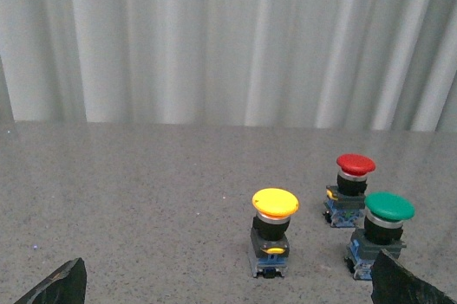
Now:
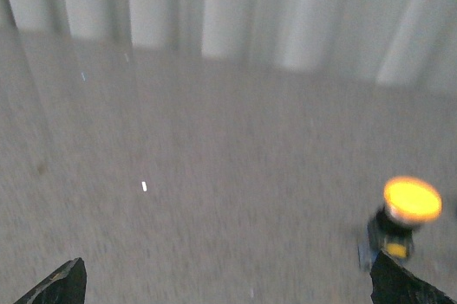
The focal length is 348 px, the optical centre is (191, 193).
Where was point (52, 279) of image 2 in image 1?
on the gripper
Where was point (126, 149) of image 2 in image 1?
[13, 214]
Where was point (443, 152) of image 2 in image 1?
[305, 172]
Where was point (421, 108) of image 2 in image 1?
[283, 141]
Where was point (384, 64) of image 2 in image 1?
[248, 110]
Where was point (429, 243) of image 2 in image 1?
[306, 244]
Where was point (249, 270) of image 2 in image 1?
[151, 303]
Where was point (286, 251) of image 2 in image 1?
[185, 278]
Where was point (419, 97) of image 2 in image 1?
[280, 133]
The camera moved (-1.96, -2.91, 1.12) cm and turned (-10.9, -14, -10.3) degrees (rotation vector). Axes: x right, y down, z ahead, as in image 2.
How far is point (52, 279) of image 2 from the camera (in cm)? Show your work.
Match in image 1: it moves with the camera, so can't triangulate
Depth ~ 8.5 cm
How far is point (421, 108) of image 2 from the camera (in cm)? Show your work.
Match in image 1: (283, 141)
Lens distortion: small
Corrected for the turn = (283, 141) rotated by (10.9, 14, 10.3) degrees = (405, 90)
Shift in y = 90 - 108 = -18 px
Pixels from centre = 90 - 193 = -103 px
Depth = (focal length * move down - pixels from centre * move ahead) / shift = (348 * (-2.91) - (-103) * 1.12) / (-18) = (-1012.68 - (-115.36)) / (-18) = -897.32 / (-18) = 49.9 cm
